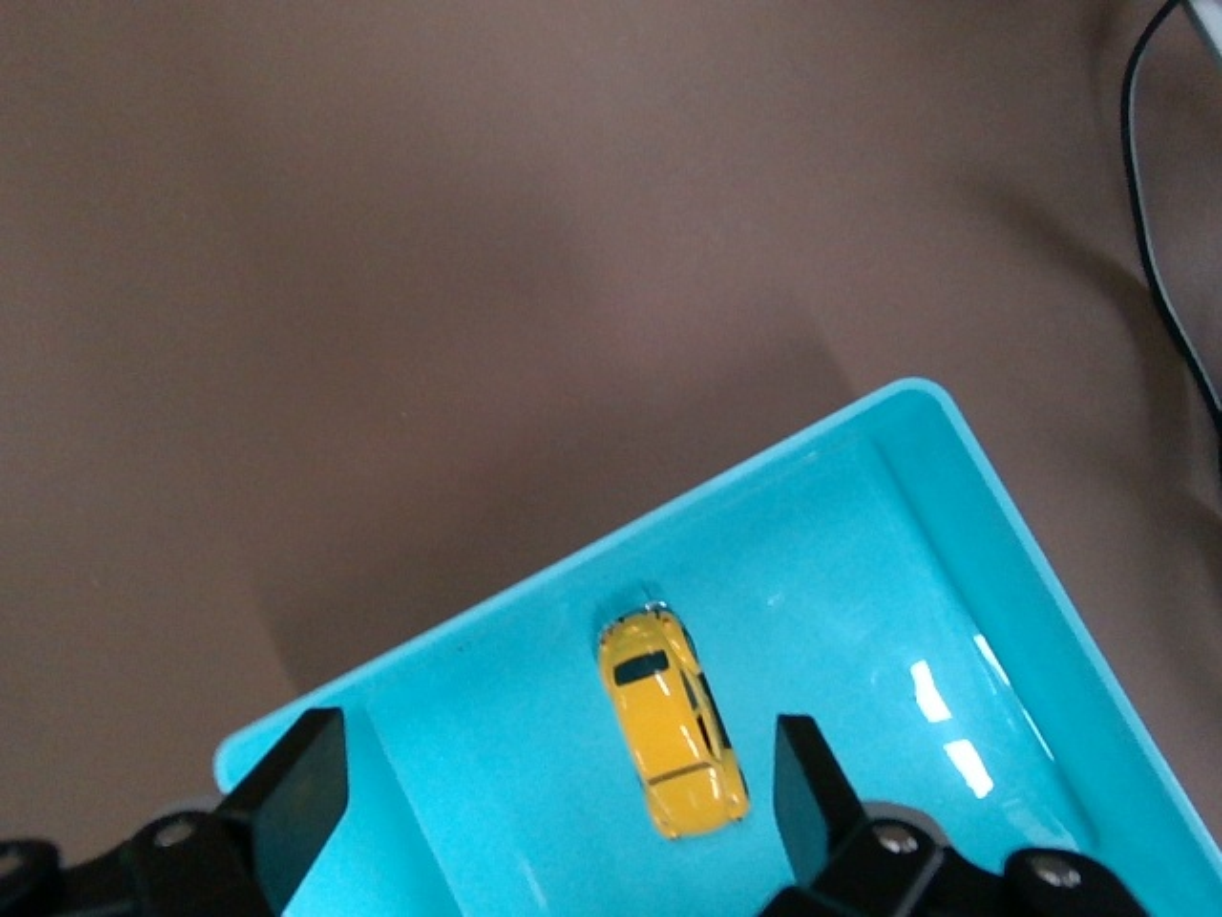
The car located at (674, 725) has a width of 4.4 centimetres.
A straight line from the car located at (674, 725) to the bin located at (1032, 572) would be 16.3 centimetres long.
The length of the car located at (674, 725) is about 10.4 centimetres.
